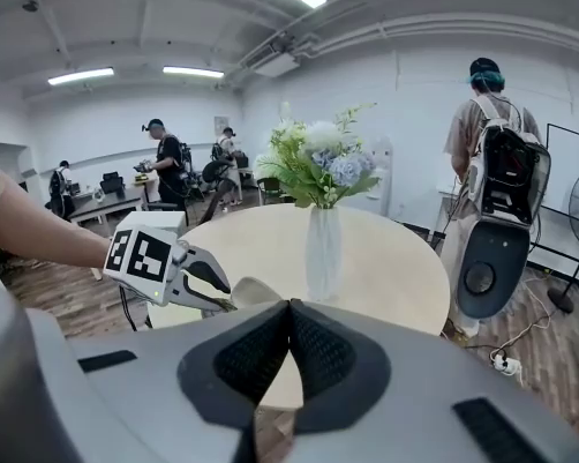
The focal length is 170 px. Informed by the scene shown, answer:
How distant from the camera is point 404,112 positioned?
178.6 centimetres

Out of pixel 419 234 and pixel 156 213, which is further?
pixel 419 234

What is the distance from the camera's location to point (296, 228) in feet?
2.501

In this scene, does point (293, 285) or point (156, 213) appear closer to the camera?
point (293, 285)

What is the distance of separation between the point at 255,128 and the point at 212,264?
4752 mm

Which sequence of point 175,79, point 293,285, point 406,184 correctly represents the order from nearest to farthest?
point 293,285 < point 406,184 < point 175,79

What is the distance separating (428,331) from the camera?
0.880 ft

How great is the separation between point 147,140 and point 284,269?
454.9cm

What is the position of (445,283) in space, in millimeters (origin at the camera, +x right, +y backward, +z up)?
(426, -377, -153)

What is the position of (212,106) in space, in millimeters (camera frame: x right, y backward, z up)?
(-1992, -3602, 3139)

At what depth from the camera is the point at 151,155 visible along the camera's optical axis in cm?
317.6

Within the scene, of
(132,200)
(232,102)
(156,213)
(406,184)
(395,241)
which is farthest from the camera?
(232,102)

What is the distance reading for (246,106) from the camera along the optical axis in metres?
4.094

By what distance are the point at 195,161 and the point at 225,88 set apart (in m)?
2.122

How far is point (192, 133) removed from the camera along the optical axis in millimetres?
3575

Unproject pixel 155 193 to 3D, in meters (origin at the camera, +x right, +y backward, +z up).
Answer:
(-3.271, -3.576, 0.860)

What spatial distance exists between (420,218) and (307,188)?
2698 mm

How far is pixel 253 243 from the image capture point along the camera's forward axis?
65.0 cm

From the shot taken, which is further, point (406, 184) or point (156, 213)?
point (406, 184)

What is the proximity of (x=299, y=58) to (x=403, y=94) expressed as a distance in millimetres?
1954

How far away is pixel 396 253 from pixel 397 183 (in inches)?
87.76

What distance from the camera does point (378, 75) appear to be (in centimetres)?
178.5

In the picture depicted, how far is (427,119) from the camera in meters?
1.613
